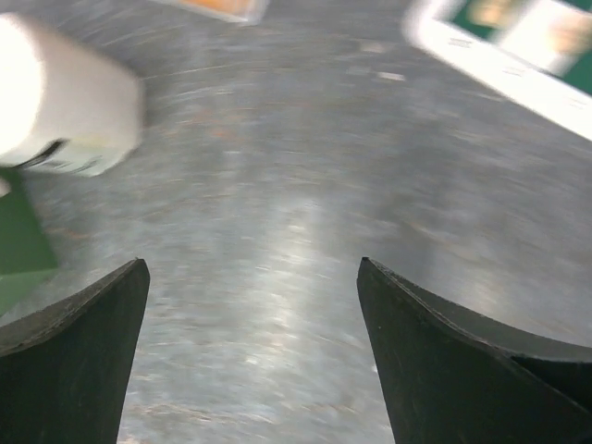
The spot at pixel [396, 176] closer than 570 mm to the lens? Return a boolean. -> true
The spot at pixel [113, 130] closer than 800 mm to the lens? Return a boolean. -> true
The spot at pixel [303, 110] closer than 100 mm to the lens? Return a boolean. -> false
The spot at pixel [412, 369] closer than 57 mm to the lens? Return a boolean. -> false
